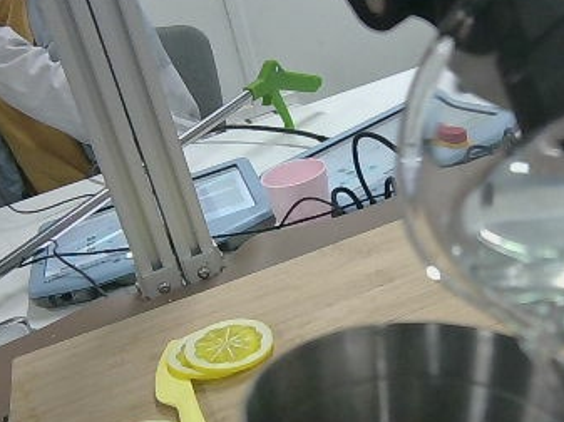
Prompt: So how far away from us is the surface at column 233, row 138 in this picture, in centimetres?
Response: 127.1 centimetres

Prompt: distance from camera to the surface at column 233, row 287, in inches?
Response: 23.2 inches

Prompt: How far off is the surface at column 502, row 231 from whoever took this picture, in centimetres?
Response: 11.0 centimetres

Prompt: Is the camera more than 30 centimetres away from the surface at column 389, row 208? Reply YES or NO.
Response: YES

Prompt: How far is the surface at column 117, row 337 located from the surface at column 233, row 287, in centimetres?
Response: 9.0 centimetres

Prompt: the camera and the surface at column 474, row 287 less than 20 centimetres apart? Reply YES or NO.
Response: YES

